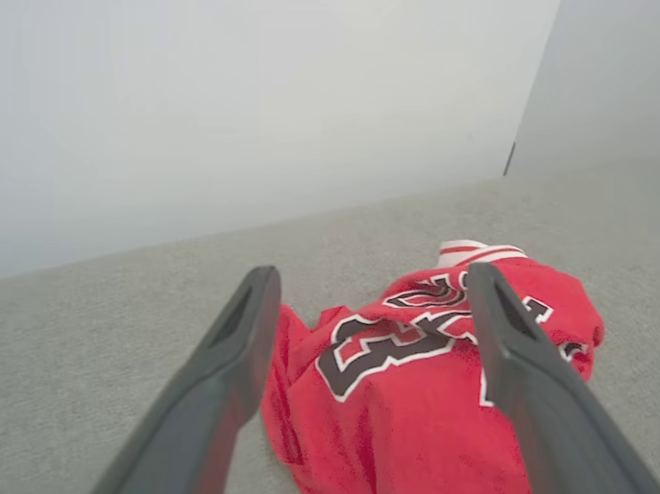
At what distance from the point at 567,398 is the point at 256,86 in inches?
20.06

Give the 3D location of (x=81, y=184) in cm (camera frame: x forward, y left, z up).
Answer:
(53.3, 26.7, 6.8)

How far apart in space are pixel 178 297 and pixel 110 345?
2.31 inches

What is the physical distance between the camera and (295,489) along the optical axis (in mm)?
285

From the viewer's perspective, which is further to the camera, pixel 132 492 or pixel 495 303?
pixel 495 303

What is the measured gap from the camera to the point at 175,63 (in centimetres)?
47.8

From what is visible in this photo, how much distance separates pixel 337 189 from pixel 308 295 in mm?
294

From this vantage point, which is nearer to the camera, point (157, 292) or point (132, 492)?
point (132, 492)

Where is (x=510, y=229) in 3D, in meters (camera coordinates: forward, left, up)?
(0.469, -0.184, 0.017)

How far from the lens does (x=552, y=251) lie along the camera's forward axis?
44.3cm

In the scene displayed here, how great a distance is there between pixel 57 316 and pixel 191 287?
0.321 feet

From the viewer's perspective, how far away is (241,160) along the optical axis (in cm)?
57.9

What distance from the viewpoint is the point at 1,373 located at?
346 mm

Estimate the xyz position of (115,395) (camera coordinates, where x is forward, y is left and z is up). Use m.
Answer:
(0.330, 0.137, -0.095)

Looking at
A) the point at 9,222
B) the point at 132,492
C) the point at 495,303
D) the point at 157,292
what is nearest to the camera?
the point at 132,492

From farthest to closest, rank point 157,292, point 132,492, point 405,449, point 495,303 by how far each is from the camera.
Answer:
point 157,292 > point 405,449 > point 495,303 > point 132,492

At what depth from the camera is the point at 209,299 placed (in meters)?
0.39

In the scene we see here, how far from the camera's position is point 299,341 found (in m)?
0.34

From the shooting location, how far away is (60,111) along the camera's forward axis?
18.67 inches

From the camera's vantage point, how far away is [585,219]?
0.49m

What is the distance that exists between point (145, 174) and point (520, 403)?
542 mm

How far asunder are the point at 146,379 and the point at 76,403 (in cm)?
4.2

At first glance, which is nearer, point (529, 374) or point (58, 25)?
point (529, 374)
